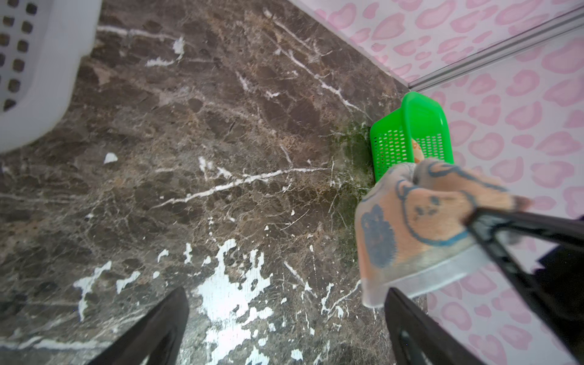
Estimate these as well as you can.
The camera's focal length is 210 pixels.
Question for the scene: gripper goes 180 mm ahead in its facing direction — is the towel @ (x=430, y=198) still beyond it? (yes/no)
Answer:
No.
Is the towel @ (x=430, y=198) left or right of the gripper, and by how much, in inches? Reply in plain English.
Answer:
Measured left/right from the fingertips, the towel @ (x=430, y=198) sits 4.6 in to the right.
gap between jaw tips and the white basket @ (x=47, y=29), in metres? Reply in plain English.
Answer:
Measured from the fingertips, the white basket @ (x=47, y=29) is 0.173 m away.
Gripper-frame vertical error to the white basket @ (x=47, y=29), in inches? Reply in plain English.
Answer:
The gripper's vertical error to the white basket @ (x=47, y=29), expressed in its own frame, is 4.2 in up.
